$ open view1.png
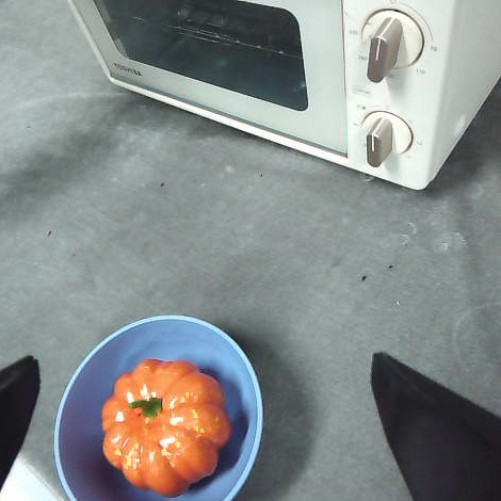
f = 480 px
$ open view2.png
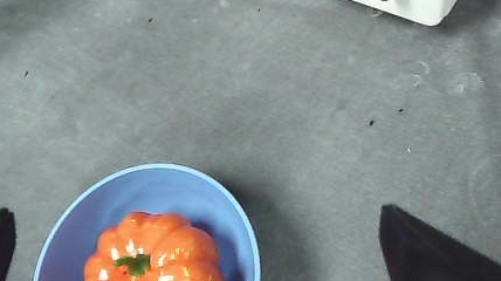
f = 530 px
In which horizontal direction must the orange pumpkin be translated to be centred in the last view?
Right.
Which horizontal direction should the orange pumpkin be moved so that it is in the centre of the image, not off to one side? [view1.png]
Right.
